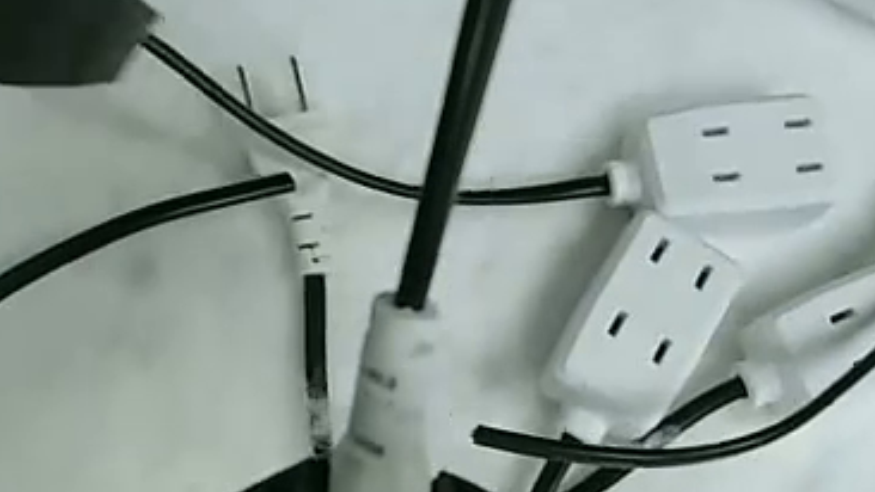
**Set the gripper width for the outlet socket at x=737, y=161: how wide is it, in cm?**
That'd be about 3.0 centimetres.

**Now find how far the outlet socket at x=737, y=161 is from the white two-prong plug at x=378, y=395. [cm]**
That's roughly 17.8 centimetres.

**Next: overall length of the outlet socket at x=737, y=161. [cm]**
around 5.1 centimetres

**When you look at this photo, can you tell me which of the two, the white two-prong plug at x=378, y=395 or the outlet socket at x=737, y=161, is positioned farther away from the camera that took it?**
Farther: the outlet socket

